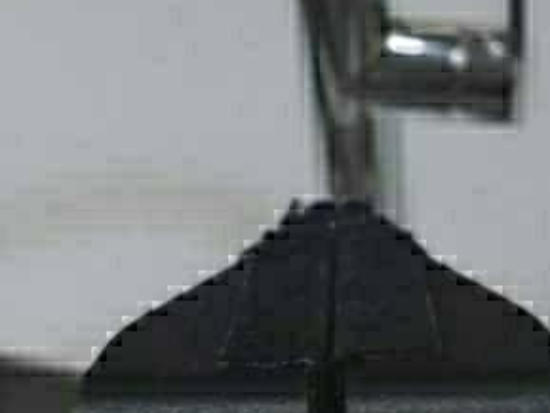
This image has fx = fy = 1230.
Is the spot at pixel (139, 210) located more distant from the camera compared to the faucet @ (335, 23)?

yes

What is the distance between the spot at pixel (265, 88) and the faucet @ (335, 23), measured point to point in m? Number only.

0.30

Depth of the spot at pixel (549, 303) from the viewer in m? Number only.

0.63

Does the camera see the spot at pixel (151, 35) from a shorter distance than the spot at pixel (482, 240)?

no

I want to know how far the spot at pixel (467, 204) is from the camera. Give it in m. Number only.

0.69

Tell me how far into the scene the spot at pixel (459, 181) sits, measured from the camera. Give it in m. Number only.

0.70

